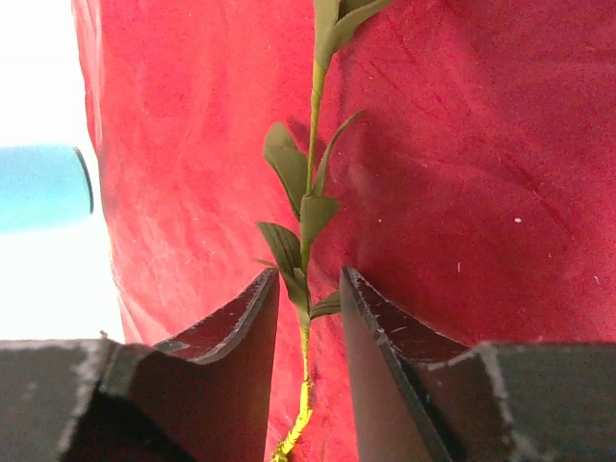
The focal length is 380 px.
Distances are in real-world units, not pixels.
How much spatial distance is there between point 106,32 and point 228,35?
12.2cm

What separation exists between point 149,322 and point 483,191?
329mm

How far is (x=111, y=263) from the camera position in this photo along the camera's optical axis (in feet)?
1.294

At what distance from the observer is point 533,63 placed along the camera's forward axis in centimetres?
8.6

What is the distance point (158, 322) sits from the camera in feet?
1.076

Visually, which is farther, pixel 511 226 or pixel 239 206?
pixel 239 206

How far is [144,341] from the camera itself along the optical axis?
376mm

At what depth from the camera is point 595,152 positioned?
82 millimetres

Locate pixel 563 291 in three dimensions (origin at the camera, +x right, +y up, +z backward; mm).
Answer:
(63, -14, -93)

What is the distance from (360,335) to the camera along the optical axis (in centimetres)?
8.2

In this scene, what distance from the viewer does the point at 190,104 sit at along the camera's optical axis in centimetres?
20.4

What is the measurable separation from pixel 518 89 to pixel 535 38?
11 mm

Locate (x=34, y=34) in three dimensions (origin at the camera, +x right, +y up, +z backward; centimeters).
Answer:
(-32.8, 23.5, -43.9)

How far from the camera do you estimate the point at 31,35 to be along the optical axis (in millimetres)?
445

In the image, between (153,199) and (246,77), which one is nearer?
(246,77)

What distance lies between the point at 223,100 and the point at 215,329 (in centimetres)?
12.9

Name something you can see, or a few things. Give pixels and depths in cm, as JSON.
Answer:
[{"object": "leafy stem", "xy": [315, 106], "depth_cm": 13.0}]

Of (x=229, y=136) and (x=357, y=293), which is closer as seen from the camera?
(x=357, y=293)
